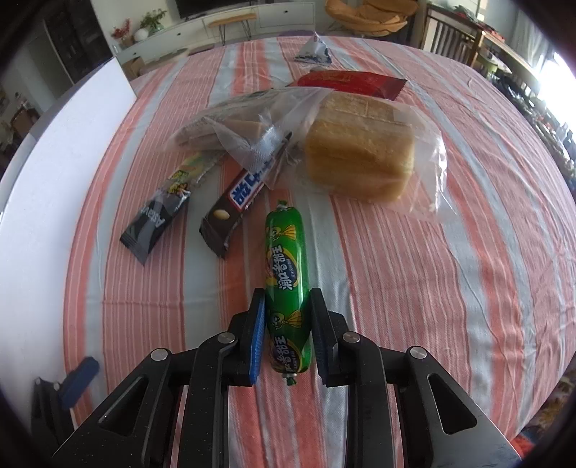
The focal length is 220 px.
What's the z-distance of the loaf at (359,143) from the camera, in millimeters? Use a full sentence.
From the lens, the loaf at (359,143) is about 115 millimeters away.
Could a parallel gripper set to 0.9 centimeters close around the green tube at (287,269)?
no
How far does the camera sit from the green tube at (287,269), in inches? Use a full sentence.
Measured from the camera, the green tube at (287,269) is 4.4 inches away.
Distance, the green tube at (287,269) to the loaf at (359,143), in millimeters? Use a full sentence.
The distance of the green tube at (287,269) from the loaf at (359,143) is about 81 millimeters.
